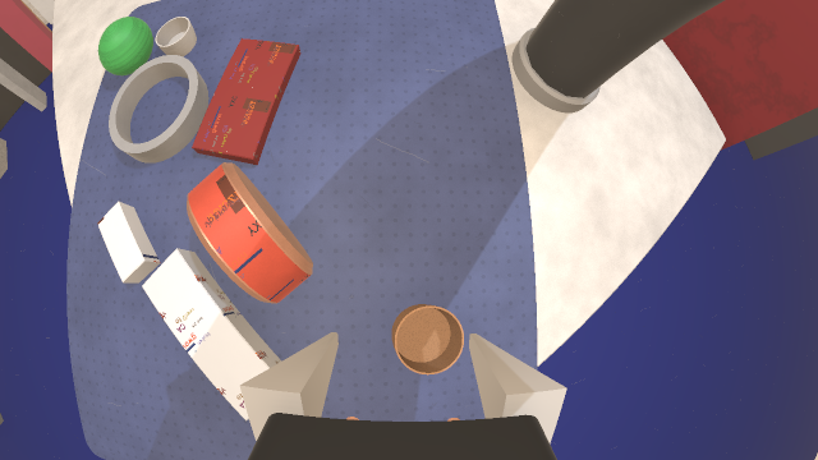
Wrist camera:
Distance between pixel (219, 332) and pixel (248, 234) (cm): 8.7
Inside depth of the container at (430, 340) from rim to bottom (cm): 2.8
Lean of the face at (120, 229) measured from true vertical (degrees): 89
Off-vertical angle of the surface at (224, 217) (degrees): 89
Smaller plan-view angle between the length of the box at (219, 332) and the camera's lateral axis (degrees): 47
